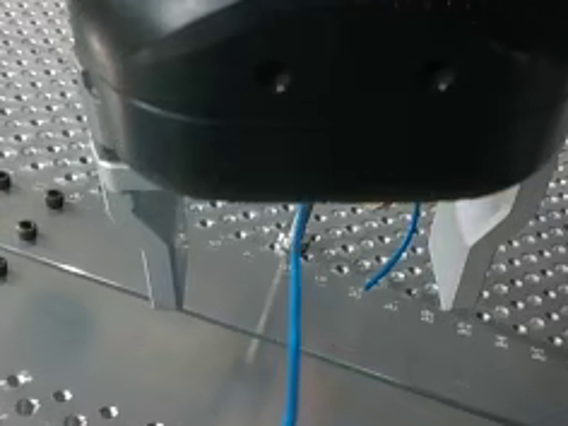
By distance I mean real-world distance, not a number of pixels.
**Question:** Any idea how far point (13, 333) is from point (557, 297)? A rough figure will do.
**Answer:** 30 cm

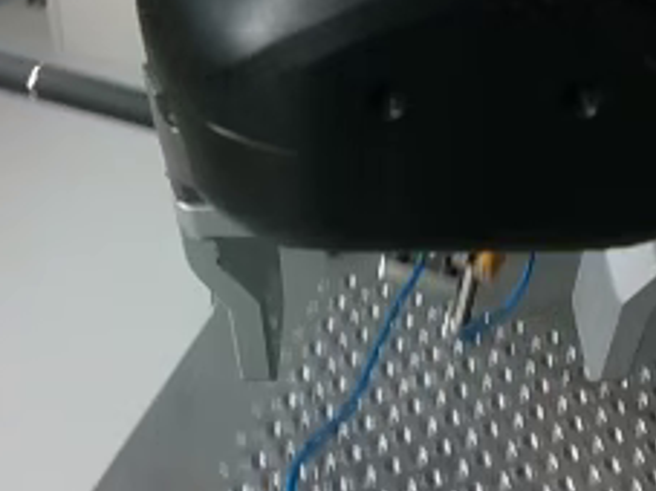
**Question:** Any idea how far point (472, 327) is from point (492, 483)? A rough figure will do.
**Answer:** 11 cm

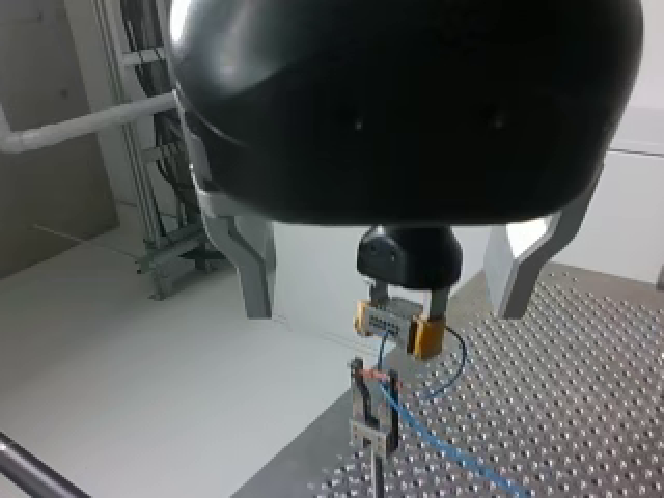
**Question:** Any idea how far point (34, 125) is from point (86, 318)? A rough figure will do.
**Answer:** 93 cm

